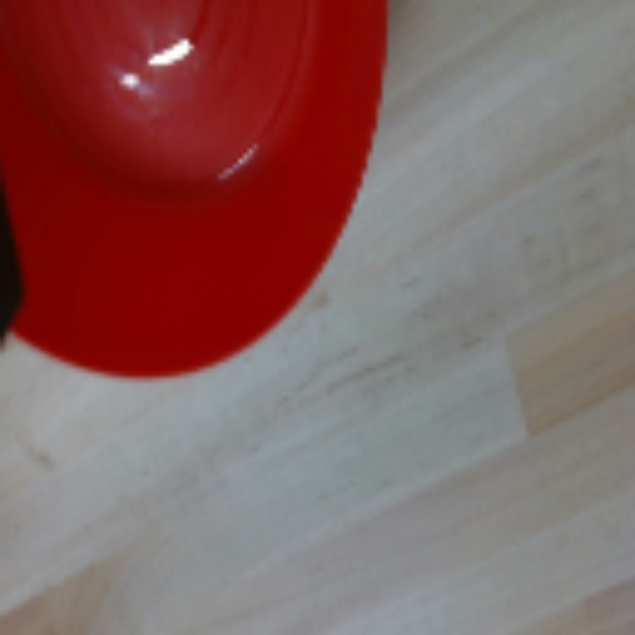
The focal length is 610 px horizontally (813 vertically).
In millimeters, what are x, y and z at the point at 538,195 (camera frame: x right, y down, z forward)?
(59, -24, 166)

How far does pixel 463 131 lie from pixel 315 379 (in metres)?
0.068

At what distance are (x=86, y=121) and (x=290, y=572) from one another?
0.125 meters

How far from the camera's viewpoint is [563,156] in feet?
0.532

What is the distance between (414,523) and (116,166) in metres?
0.124

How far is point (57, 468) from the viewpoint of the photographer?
19.8cm

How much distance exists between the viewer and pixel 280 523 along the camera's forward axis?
0.203 m

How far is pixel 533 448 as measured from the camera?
0.191 metres

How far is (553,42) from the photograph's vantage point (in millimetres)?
154

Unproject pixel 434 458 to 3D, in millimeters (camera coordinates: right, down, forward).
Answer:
(36, 34, 193)

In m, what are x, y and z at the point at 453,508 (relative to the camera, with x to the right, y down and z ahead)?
(0.044, 0.047, 0.199)

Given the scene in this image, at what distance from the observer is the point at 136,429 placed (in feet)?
0.630

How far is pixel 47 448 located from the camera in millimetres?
195

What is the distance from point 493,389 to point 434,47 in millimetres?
77

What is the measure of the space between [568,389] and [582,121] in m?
0.060

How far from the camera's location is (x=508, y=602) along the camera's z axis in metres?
0.214

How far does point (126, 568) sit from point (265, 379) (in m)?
0.075

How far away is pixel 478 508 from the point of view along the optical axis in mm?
199
